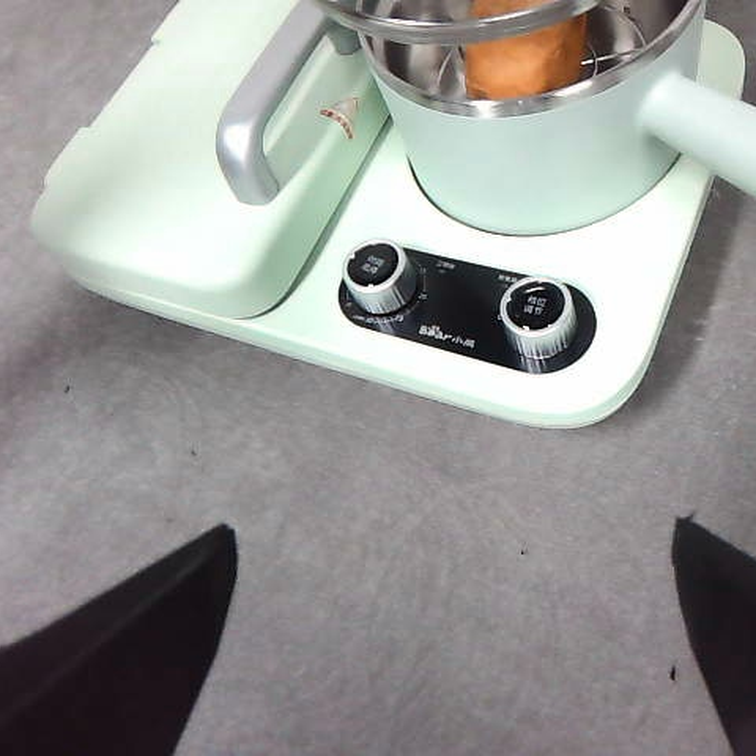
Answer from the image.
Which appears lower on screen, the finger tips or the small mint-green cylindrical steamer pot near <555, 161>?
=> the finger tips
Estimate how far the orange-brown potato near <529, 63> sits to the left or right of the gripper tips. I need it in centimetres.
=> 3.3 cm to the right
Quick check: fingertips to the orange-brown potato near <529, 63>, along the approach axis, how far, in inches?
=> approx. 9.3 in
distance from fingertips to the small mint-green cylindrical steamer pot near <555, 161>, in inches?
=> approx. 9.1 in
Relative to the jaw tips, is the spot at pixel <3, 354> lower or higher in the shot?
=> higher
